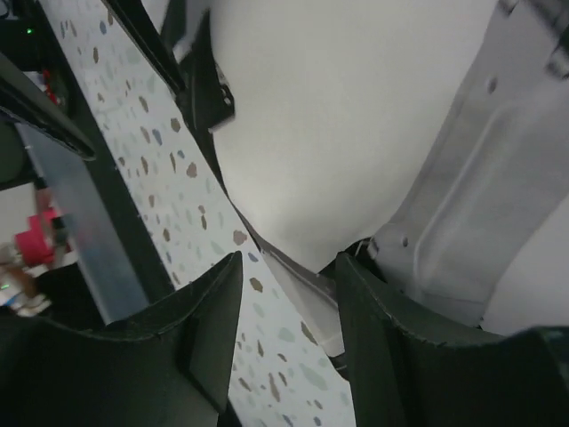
Need the closer of the spot at pixel (504,297) and the spot at pixel (546,44) to the camera.
=> The closer one is the spot at pixel (546,44).
how far away is the spot at pixel (120,251) from the camera in this shot
=> Approximately 21.0 inches.
what depth is the spot at pixel (513,119) at
=> About 3.8 inches.
Does the gap between the lens and the spot at pixel (404,167) exceed 2 inches?
=> Yes.
